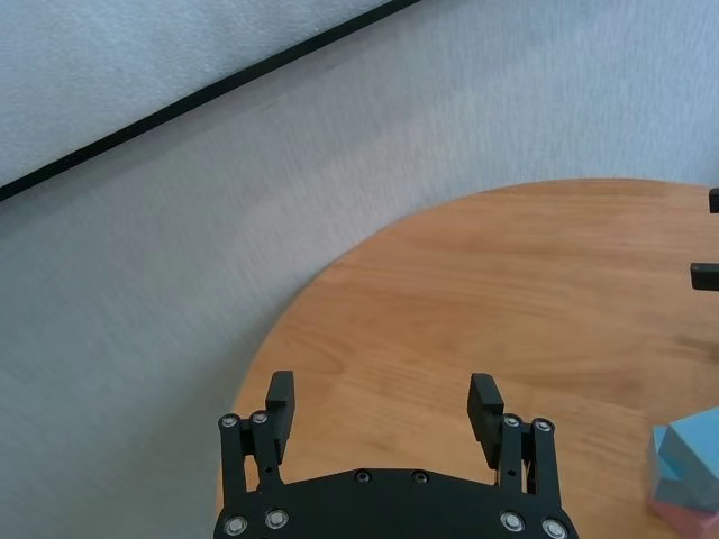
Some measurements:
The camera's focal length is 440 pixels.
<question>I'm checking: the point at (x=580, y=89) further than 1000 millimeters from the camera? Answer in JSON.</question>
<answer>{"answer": false}</answer>
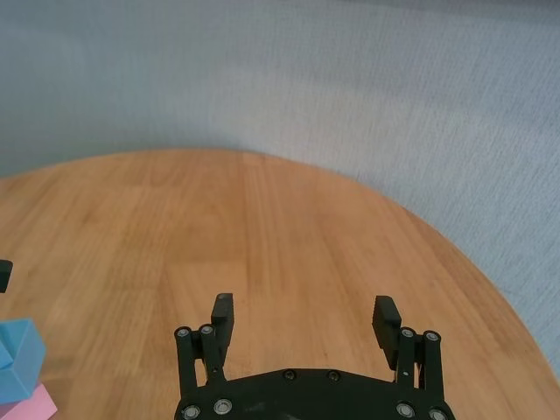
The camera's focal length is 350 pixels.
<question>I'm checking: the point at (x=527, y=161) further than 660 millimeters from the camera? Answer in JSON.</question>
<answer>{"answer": false}</answer>
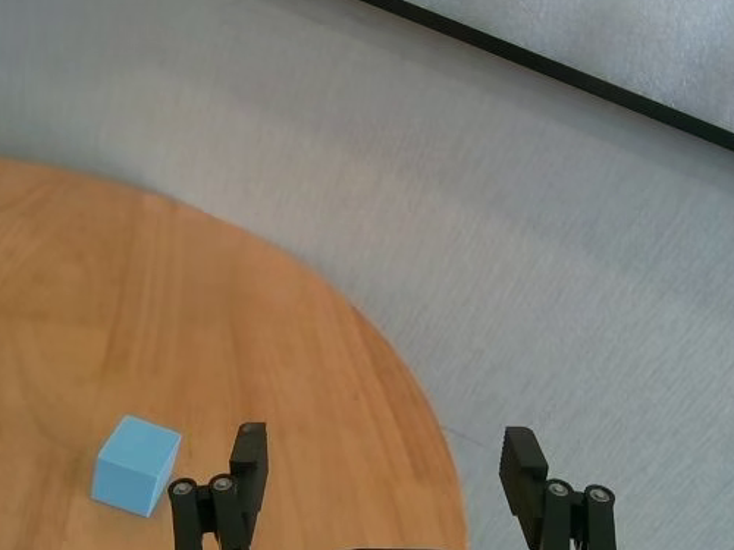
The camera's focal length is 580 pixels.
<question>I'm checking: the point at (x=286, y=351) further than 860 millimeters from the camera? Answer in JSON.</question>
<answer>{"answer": false}</answer>
